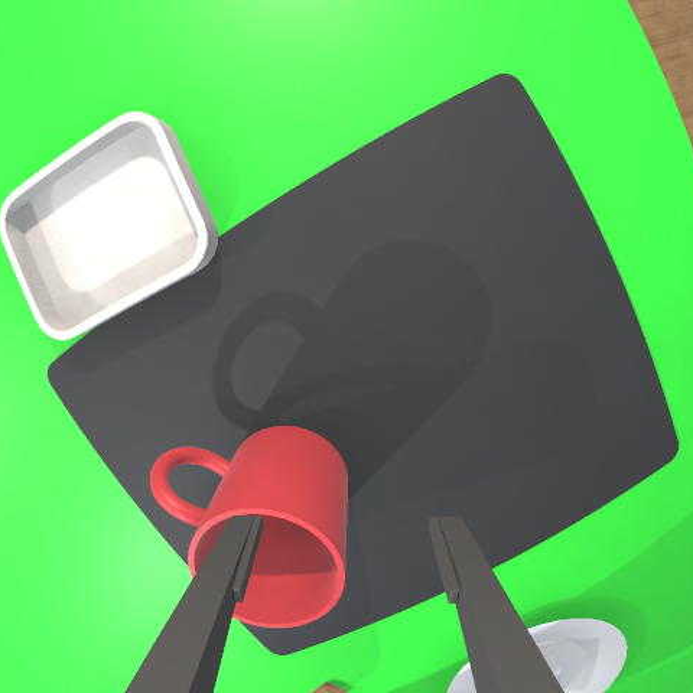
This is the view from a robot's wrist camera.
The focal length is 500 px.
Please state the horizontal and vertical adjustment that aligns the gripper's axis with the plate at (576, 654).
1: right by 20.2 cm, then down by 26.5 cm 2: left by 20.2 cm, then down by 26.5 cm 3: right by 20.2 cm, then up by 26.5 cm 4: left by 20.2 cm, then up by 26.5 cm
1
Please state the horizontal and vertical adjustment that aligns the gripper's axis with the tray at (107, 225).
1: left by 14.4 cm, then down by 8.9 cm 2: right by 14.4 cm, then down by 8.9 cm 3: right by 14.4 cm, then up by 8.9 cm 4: left by 14.4 cm, then up by 8.9 cm
4
Please state the horizontal and vertical adjustment that aligns the gripper's axis with the point at (426, 44).
1: right by 4.5 cm, then up by 19.2 cm 2: left by 4.5 cm, then down by 19.2 cm 3: right by 4.5 cm, then down by 19.2 cm 4: left by 4.5 cm, then up by 19.2 cm
1
Please state the horizontal and vertical adjustment that aligns the gripper's axis with the point at (576, 311).
1: left by 13.9 cm, then down by 3.7 cm 2: left by 13.9 cm, then up by 3.7 cm 3: right by 13.9 cm, then down by 3.7 cm 4: right by 13.9 cm, then up by 3.7 cm
4
Exercise: find the lateral displacement from the fingertips to the mug.
1: right by 3.0 cm 2: left by 3.0 cm
2
Where is the point at (143, 442) left-right relative to the gripper fingers, and how far?
1: right by 13.5 cm 2: left by 13.5 cm
2
